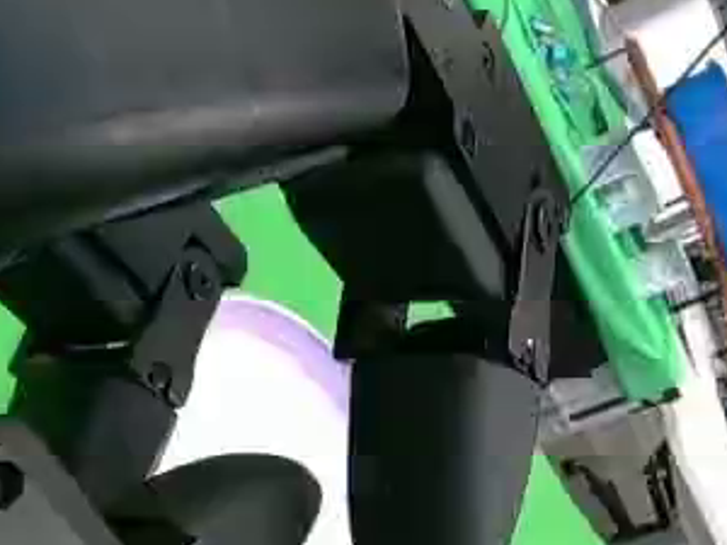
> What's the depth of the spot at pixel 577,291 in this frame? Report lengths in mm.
1023 millimeters
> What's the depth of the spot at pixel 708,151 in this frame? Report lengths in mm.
1038 millimeters
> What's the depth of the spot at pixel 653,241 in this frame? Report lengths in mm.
1075 millimeters
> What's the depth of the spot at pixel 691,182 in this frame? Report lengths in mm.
1054 millimeters
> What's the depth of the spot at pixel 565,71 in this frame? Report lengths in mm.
1018 millimeters
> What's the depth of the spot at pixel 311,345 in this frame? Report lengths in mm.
409 millimeters
